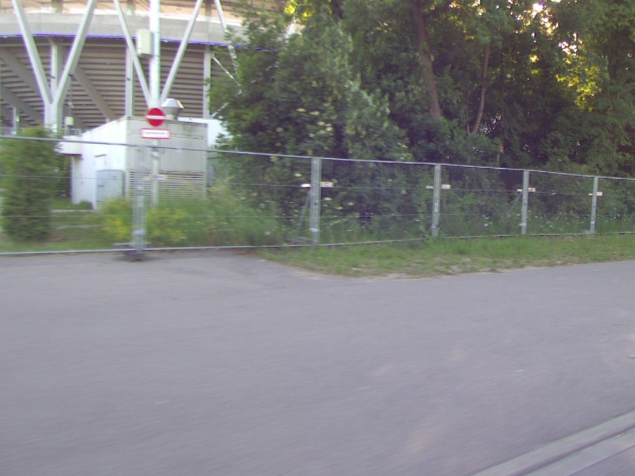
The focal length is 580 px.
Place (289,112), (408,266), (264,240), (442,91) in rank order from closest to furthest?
1. (408,266)
2. (264,240)
3. (289,112)
4. (442,91)

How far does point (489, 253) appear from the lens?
1255 centimetres

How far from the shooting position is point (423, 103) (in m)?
16.7

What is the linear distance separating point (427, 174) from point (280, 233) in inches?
214

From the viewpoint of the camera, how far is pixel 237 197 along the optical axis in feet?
42.5

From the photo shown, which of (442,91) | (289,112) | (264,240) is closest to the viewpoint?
(264,240)

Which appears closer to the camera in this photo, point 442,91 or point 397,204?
point 397,204

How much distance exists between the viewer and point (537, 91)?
2556 centimetres

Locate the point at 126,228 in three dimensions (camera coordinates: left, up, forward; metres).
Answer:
(3.66, 0.19, 11.60)

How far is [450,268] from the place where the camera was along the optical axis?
33.9ft

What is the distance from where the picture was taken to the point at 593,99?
22311 millimetres

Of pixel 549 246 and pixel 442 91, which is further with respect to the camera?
pixel 442 91

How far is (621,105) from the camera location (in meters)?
21.7

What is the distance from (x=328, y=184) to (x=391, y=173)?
336cm

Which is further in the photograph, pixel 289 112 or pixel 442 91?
pixel 442 91

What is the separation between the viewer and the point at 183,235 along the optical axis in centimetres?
1153

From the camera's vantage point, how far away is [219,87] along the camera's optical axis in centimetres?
1528

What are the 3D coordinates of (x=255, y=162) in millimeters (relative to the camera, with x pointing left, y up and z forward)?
(1492, 1761, 14267)

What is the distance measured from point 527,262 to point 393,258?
2833 mm

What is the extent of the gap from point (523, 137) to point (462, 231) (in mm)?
11035

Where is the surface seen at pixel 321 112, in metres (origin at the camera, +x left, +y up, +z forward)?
(-0.09, 2.87, 13.71)

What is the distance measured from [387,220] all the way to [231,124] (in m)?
4.30

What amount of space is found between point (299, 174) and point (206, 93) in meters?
3.23
